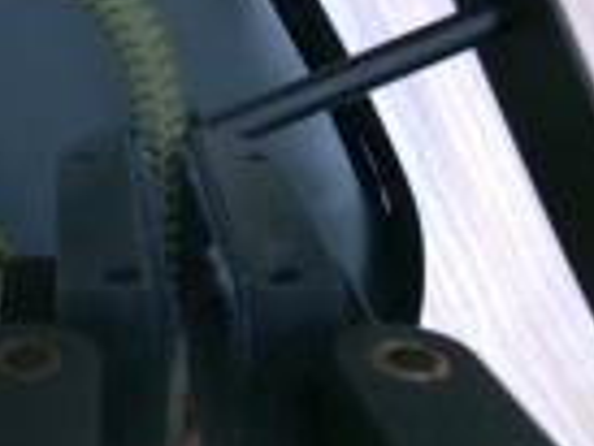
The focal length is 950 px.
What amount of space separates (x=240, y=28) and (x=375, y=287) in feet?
0.307

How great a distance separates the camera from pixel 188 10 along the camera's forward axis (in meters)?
0.294

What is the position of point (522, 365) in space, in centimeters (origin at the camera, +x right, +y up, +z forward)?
(7.1, -4.6, 33.9)

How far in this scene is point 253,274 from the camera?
78 mm

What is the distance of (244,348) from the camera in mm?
78

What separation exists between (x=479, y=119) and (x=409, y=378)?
260 millimetres

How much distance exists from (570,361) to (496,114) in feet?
0.282

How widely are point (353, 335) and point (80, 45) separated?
0.767ft

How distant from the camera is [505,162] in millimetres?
328

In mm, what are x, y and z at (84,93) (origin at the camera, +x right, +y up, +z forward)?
(-67, 41, 292)

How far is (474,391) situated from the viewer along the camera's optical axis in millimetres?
71

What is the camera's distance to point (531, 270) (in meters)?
0.335

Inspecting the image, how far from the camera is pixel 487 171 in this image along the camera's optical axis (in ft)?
1.072

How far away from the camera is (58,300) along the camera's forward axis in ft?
0.251

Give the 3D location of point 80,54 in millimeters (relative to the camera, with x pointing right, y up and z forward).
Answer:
(-68, 53, 290)

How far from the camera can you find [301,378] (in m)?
0.078
